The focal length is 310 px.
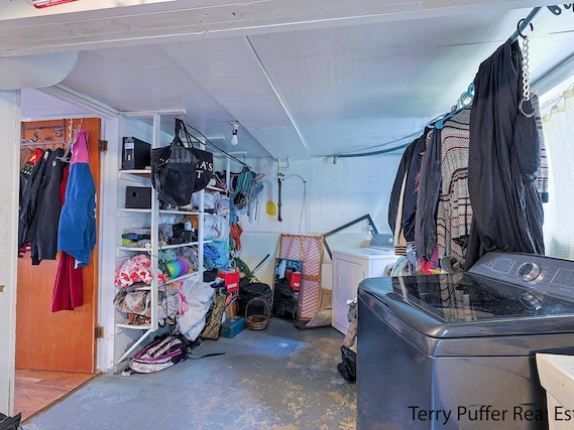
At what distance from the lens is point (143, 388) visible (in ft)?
7.07

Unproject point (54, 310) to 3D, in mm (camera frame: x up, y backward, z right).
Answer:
(-696, -2243, -1683)

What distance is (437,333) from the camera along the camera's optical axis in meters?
0.61

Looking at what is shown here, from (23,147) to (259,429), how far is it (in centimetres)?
273

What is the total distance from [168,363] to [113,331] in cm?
49

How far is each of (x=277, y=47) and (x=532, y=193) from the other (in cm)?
120

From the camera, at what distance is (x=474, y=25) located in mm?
1260

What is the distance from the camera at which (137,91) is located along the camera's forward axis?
201cm

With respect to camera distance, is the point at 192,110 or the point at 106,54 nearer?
the point at 106,54

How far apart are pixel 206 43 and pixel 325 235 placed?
292cm

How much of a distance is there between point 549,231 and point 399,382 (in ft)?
3.79

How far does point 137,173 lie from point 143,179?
0.27 metres

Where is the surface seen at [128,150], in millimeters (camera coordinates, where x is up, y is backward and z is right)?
(499, -2387, -1224)

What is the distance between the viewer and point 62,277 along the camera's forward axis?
7.46 feet

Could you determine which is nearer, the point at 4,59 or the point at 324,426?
the point at 4,59

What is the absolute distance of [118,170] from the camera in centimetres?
239

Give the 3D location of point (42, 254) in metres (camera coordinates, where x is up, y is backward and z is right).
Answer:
(-0.27, -2.13, -1.68)

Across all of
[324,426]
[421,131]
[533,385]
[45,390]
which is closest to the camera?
[533,385]

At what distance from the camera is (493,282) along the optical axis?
3.16 feet

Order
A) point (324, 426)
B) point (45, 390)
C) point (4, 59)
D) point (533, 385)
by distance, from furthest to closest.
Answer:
point (45, 390), point (324, 426), point (4, 59), point (533, 385)

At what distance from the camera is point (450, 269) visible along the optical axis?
50.1 inches

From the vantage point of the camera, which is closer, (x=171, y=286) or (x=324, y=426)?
(x=324, y=426)

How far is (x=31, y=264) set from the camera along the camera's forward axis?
7.83 feet
